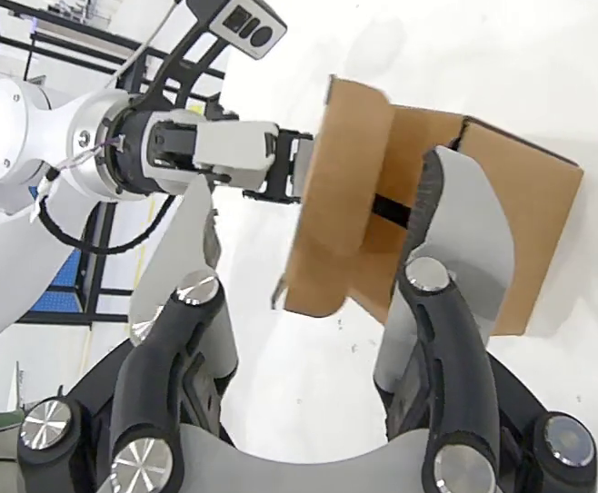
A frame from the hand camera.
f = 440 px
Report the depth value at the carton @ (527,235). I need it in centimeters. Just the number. 17.9
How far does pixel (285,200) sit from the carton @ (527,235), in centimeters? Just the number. 15.9
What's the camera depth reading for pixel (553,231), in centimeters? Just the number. 18.5
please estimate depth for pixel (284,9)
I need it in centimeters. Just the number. 44.1
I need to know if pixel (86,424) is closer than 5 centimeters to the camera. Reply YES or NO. NO
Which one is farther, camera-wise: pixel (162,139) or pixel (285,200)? pixel (285,200)
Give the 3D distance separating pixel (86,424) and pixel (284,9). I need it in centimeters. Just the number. 46.1
